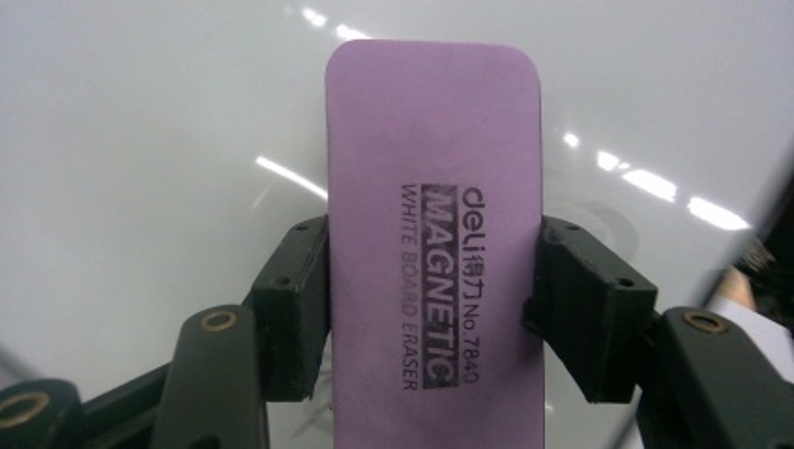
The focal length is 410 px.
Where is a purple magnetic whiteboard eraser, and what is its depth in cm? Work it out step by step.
Location: (433, 103)
Edges: (330, 246), (534, 243)
Size in the image = sqrt((534 - 330)^2 + (246 - 243)^2) = 204 px
True size ≈ 4.3 cm
Distance = focal length * true size / size in the image = 410 * 4.3 / 204 = 8.6 cm
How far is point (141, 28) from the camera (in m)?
0.140
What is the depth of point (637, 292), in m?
0.066
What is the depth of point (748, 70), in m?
0.110
